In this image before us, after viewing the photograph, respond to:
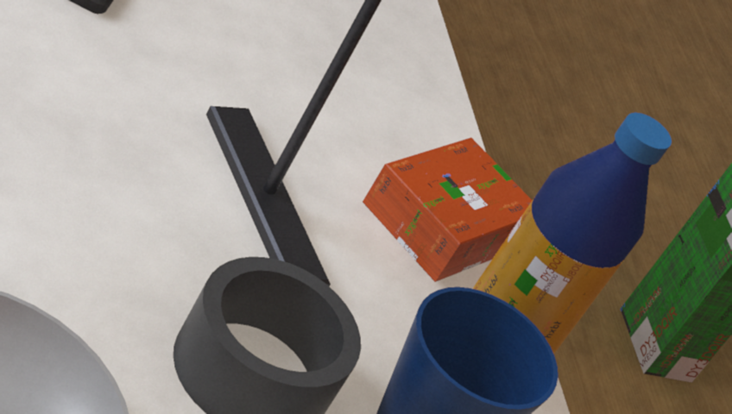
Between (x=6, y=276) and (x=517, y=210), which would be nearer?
(x=6, y=276)

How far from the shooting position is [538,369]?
1.021m

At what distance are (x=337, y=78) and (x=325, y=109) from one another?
6.87 inches

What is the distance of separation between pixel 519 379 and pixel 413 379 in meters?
0.079

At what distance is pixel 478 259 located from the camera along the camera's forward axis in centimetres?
118.3

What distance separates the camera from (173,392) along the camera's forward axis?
3.243ft

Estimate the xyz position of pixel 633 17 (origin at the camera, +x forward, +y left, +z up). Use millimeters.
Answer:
(3394, -519, 368)

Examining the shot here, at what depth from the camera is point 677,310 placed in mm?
2552

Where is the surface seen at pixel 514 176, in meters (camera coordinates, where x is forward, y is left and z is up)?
(2.830, -0.240, 0.050)

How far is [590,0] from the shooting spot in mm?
3369

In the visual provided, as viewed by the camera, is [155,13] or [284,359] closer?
[284,359]

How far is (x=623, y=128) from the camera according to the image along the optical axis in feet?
3.294

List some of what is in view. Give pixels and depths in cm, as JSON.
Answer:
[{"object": "box", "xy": [447, 206], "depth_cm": 115.9}]

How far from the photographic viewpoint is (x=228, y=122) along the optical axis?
116.7 centimetres

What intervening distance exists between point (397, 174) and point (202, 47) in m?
0.181

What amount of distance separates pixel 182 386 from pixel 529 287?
218 millimetres

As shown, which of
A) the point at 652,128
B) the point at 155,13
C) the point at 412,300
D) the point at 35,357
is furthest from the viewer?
the point at 155,13

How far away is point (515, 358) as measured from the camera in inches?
40.78
